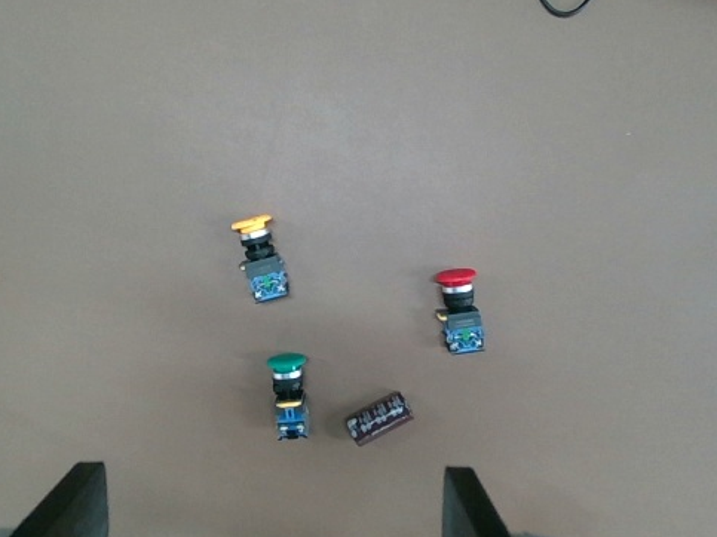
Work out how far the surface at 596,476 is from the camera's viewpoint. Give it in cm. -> 59.9 cm
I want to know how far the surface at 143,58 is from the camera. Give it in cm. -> 54.3 cm
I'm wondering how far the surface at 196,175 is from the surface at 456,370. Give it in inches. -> 12.7 in
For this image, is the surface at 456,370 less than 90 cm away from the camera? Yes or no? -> Yes
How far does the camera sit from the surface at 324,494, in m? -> 0.587 m
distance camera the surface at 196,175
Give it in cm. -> 55.4 cm
